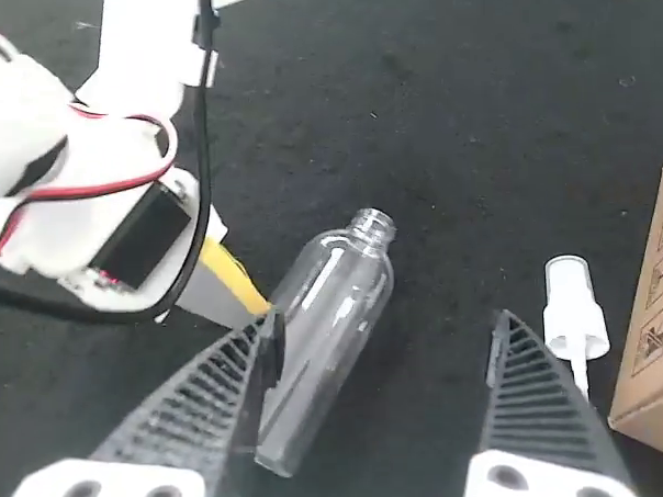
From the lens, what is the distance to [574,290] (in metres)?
0.196

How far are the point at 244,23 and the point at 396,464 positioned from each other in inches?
10.42

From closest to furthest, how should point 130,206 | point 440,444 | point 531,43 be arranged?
point 130,206 < point 440,444 < point 531,43

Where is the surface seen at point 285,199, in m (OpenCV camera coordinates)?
(-0.022, -0.024, 0.244)

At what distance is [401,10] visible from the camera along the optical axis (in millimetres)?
304

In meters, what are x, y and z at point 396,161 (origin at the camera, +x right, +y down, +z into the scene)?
(0.033, -0.044, 0.250)

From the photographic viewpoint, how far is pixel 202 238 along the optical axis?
0.148 metres

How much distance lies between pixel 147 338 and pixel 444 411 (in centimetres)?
12.7

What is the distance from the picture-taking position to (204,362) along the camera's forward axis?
0.343 ft

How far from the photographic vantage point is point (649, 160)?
240 mm

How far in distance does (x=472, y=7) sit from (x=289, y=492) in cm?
28.2

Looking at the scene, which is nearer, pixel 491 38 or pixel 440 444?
pixel 440 444

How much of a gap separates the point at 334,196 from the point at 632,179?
141mm

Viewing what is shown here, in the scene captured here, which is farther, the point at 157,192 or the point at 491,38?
the point at 491,38

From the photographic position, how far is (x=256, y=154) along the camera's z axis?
259 mm

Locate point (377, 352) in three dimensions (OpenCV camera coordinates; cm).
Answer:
(1.9, 4.3, 20.5)

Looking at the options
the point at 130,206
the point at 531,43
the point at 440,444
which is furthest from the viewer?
the point at 531,43

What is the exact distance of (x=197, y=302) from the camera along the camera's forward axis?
163 millimetres

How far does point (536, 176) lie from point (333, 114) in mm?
108

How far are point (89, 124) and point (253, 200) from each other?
123 mm

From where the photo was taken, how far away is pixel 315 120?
26.7cm

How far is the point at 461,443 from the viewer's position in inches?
7.37

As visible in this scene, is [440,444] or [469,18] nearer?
[440,444]
